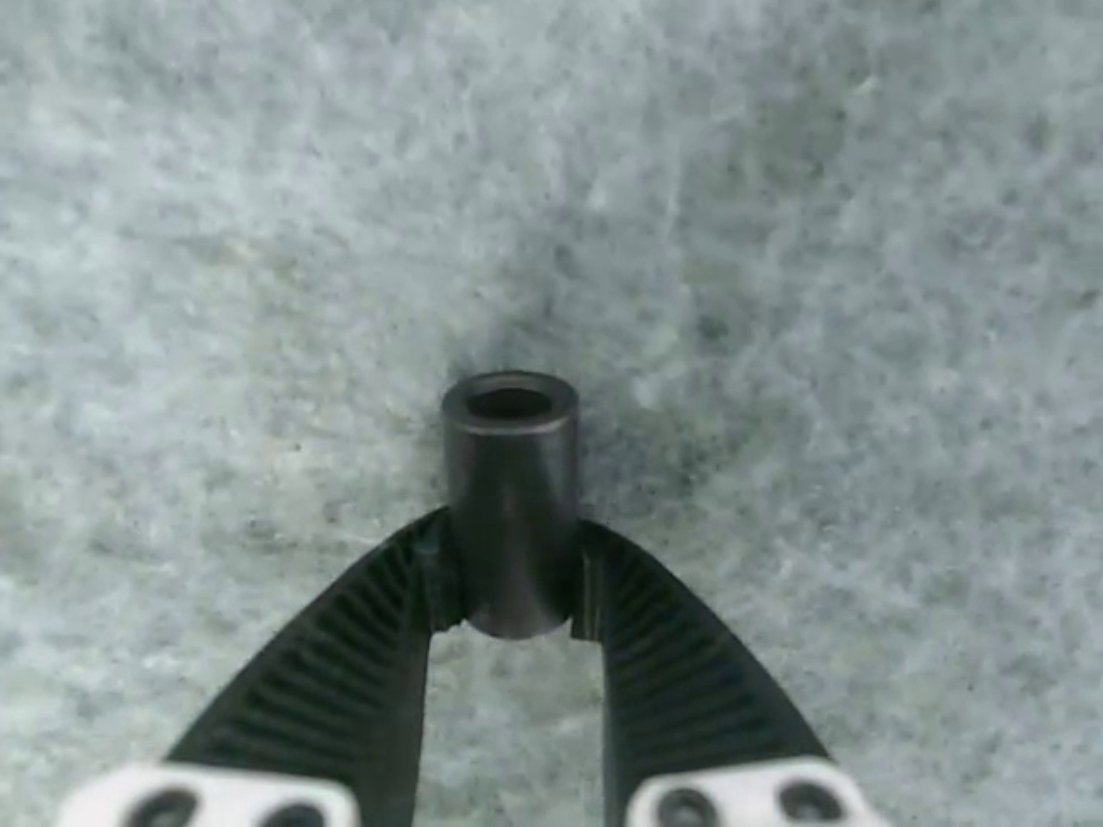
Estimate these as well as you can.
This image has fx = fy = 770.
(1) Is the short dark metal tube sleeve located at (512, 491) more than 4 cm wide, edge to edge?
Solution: no
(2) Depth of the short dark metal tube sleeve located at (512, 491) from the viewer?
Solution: 10.3 cm
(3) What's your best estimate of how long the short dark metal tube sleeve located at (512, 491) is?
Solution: 3.9 cm
